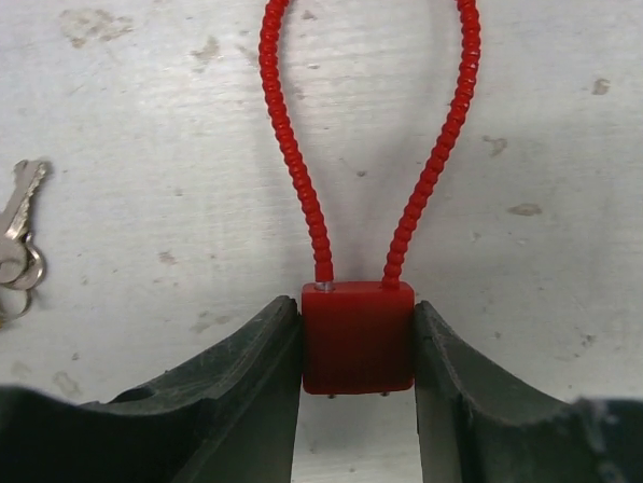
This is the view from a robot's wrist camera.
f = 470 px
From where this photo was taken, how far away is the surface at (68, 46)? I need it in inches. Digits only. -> 6.0
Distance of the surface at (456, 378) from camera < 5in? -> yes
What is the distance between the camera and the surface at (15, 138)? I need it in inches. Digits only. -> 6.3
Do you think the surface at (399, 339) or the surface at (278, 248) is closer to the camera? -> surface at (399, 339)
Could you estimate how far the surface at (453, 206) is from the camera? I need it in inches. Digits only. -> 6.0
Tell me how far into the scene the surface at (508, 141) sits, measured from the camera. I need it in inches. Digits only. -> 5.8
